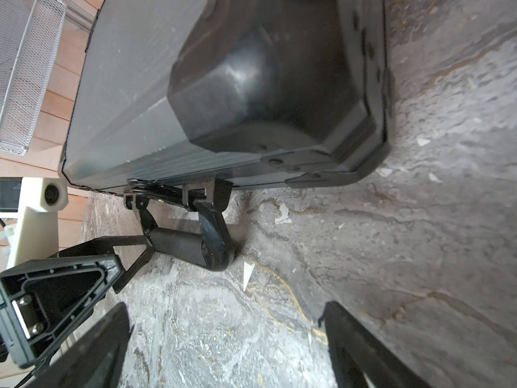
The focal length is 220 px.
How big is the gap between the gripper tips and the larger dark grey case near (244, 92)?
3.3 in away.

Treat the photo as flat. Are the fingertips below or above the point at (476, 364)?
The fingertips appear above the point at (476, 364) in the photo.

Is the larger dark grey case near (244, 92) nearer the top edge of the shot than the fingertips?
Yes.

